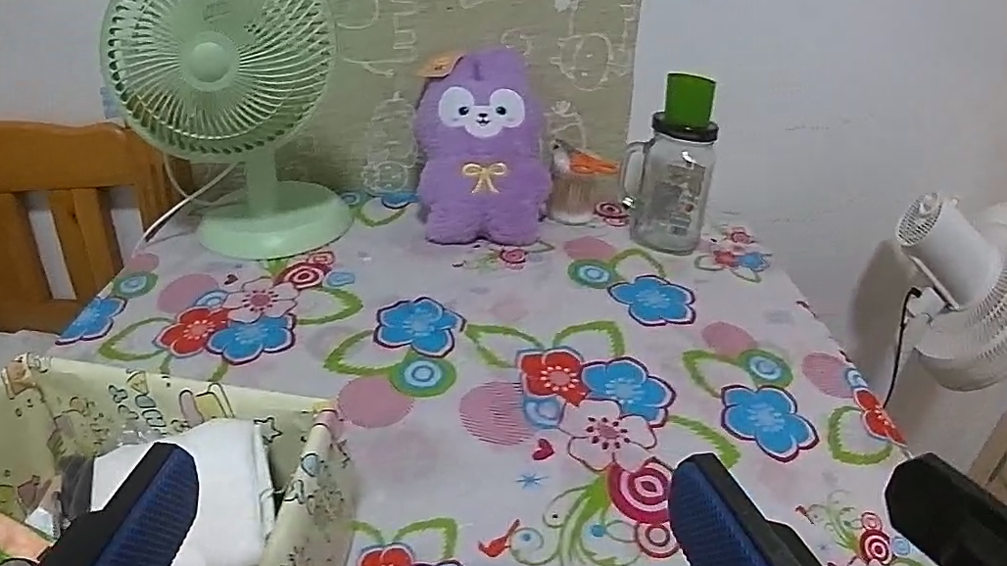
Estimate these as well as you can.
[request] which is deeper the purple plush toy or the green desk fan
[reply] purple plush toy
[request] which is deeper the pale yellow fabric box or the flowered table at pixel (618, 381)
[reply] flowered table
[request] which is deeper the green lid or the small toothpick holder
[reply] small toothpick holder
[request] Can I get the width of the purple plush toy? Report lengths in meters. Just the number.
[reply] 0.129
